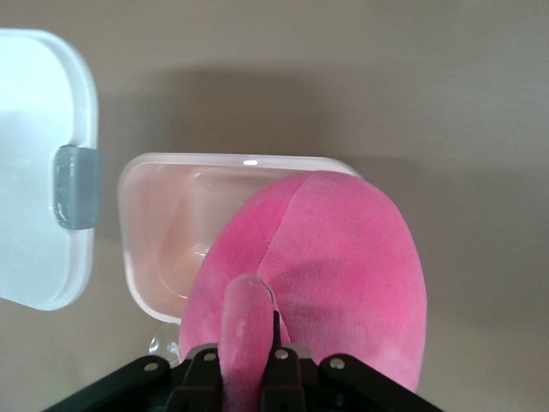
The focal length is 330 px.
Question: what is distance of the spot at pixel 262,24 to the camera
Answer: approximately 46.8 centimeters

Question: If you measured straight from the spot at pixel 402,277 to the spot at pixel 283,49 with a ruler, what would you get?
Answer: approximately 38.7 centimeters

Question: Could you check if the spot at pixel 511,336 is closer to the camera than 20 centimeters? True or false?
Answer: false

